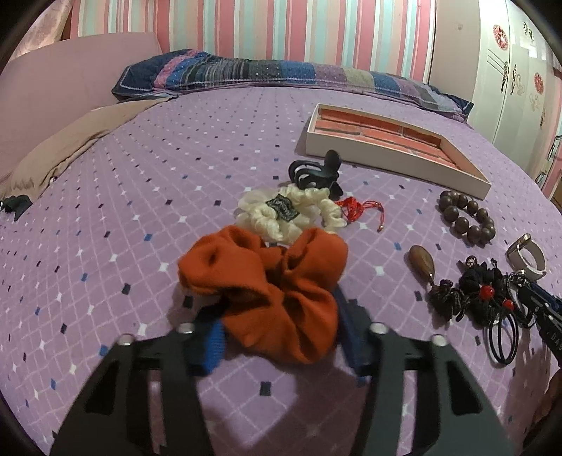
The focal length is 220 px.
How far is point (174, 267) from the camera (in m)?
0.14
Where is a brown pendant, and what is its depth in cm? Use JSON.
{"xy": [420, 259], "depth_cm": 14.5}
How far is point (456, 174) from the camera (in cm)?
24.5
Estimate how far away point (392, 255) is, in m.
0.16
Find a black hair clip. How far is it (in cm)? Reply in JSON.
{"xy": [303, 174], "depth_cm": 20.5}
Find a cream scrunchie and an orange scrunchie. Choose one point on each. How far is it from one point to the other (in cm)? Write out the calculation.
Cream scrunchie: at (311, 203), depth ≈ 16.6 cm
Orange scrunchie: at (281, 312), depth ≈ 9.4 cm
Gap in the image plane ≈ 6.3 cm
Depth gap = 16.6 - 9.4 = 7.2 cm
Distance = sqrt(gap in the image plane^2 + depth gap^2) = sqrt(6.3^2 + 7.2^2) = 9.6 cm
